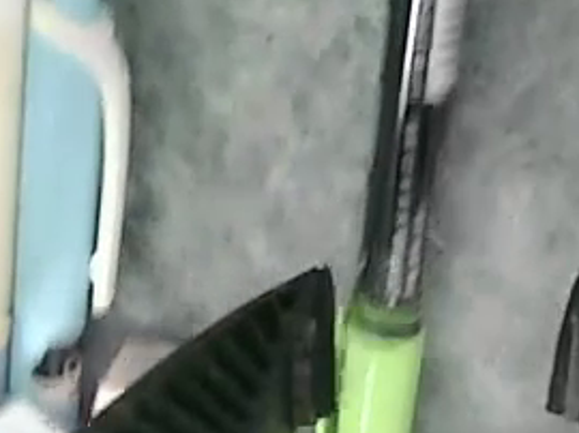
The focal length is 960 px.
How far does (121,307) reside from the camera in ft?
0.534

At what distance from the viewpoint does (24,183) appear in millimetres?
146

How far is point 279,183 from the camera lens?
147mm

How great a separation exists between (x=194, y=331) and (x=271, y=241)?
0.072ft

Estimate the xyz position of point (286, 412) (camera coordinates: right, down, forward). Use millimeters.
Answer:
(0, 23, 118)

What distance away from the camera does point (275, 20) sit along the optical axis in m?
0.136

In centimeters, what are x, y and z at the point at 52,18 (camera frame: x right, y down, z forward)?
(-3.1, -2.7, 13.4)

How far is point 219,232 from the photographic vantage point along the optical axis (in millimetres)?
153

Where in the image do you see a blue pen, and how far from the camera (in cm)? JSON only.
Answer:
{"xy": [58, 174], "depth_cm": 14.3}

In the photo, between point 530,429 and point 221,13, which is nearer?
point 221,13

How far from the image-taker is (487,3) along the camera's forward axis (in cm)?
12.9

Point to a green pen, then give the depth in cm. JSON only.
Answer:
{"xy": [429, 65], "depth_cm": 12.6}

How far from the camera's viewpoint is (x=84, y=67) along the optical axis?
13.6 centimetres

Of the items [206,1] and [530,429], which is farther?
[530,429]

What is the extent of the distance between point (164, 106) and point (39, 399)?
52mm

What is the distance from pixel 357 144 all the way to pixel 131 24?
3.6 cm

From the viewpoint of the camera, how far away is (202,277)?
0.158 meters

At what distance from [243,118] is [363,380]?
1.71 inches

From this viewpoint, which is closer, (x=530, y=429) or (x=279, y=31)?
(x=279, y=31)
